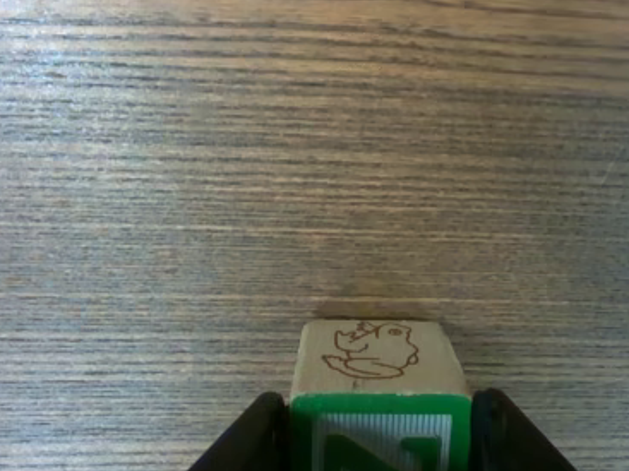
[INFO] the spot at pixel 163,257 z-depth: 12 centimeters.
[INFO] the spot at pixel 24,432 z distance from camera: 13 centimeters.
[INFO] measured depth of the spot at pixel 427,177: 11 centimeters.
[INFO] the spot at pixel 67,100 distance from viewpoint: 12 centimeters.
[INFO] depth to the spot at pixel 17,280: 12 centimeters.
